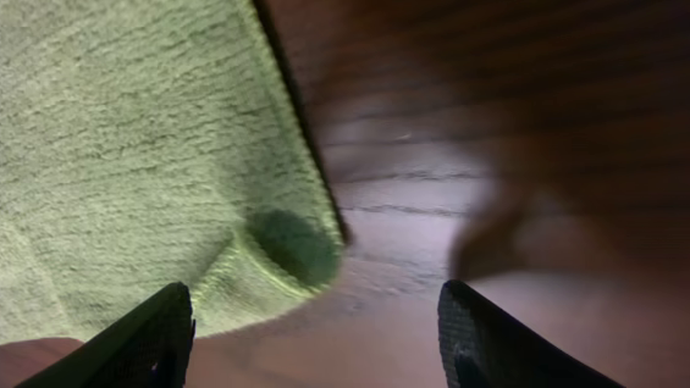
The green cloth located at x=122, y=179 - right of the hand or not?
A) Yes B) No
B
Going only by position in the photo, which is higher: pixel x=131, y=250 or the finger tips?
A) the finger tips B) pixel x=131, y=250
B
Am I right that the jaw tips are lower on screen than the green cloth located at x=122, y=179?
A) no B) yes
B
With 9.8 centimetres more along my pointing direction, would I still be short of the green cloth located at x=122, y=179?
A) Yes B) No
B
